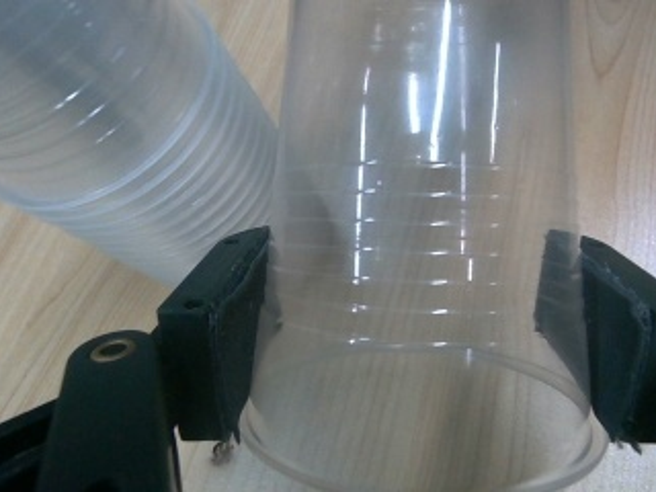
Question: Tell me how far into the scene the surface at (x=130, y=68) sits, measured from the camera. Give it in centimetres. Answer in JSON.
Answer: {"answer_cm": 9.9}

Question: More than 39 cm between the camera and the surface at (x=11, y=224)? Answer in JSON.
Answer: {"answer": false}

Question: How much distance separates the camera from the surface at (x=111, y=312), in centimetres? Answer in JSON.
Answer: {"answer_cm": 20.7}

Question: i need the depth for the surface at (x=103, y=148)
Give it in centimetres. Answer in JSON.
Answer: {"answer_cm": 10.4}

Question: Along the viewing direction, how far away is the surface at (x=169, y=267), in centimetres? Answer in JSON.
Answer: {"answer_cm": 14.6}

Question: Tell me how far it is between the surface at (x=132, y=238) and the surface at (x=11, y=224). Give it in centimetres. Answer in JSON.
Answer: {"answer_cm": 17.1}

